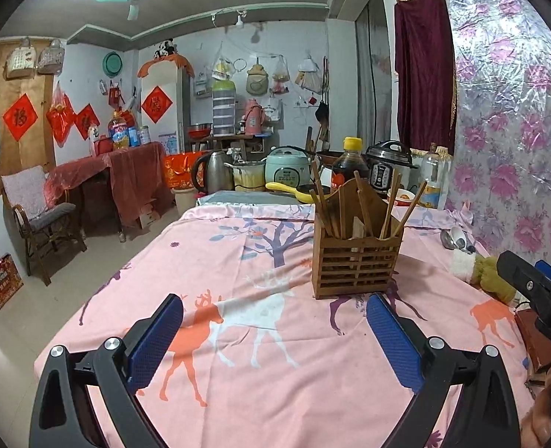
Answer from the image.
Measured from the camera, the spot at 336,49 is 1.84 m away.
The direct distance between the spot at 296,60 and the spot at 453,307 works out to 2.66 m.
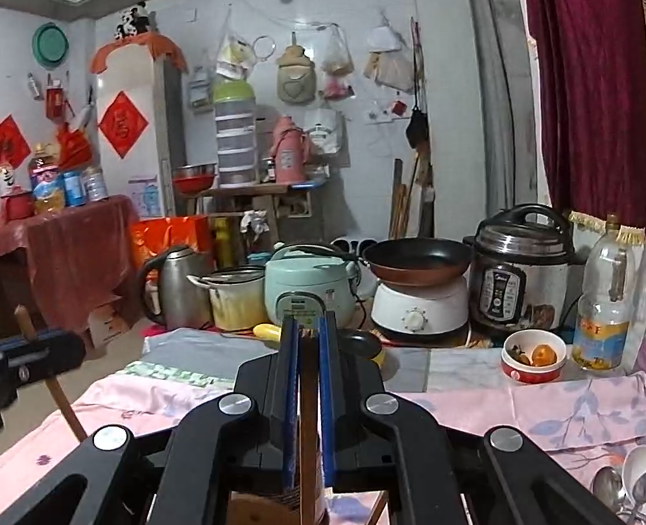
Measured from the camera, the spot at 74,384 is 1.54 m away.
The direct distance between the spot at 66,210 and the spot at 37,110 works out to 1.34 m.
